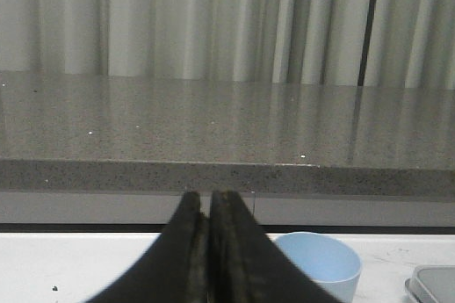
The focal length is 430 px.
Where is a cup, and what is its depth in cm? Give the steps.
Pixel: (322, 257)
Endpoints: (289, 233), (357, 283)
Span in the image = sqrt((357 - 289)^2 + (283 - 233)^2) = 84 px
Physical span: about 7.6 cm
Distance = focal length * physical span / span in the image = 430 * 7.6 / 84 = 38.9 cm
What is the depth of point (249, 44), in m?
1.015
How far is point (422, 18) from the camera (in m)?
1.141
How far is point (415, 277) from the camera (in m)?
0.422
